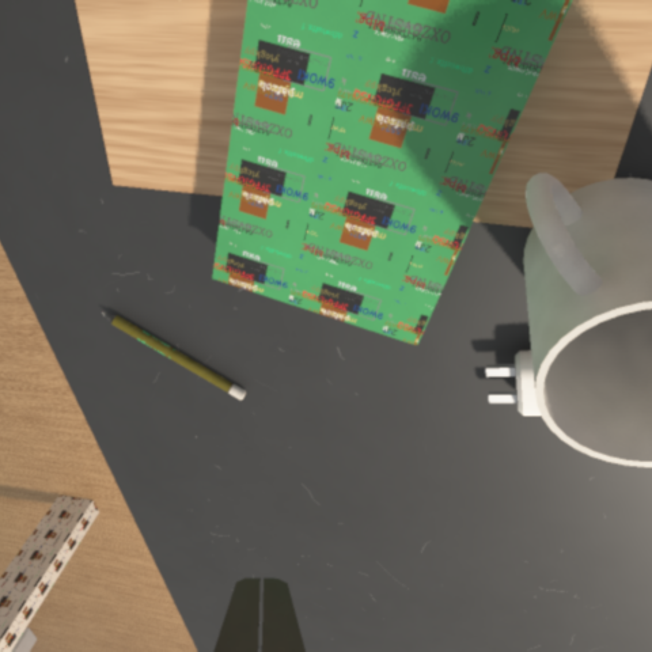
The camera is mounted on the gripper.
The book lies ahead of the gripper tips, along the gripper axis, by 203 mm.
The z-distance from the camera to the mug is 290 mm.
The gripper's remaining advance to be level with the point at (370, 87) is 198 mm.
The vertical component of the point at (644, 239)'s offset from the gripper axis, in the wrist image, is 38 mm up.
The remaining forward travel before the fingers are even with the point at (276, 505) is 316 mm.
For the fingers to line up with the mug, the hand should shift 182 mm right.
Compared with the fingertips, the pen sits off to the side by 73 mm left.
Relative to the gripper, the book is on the right.
